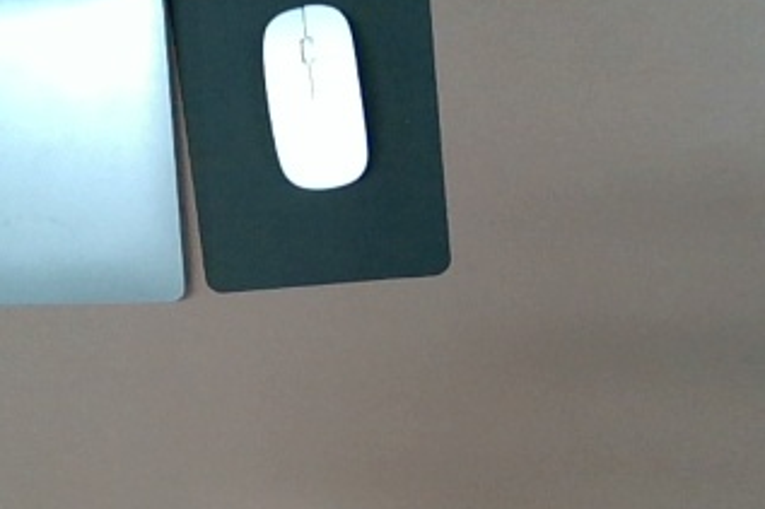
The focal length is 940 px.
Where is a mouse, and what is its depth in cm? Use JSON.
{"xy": [307, 42], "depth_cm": 57.8}
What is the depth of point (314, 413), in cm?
64.3
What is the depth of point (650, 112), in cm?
58.7
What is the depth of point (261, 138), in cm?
60.4
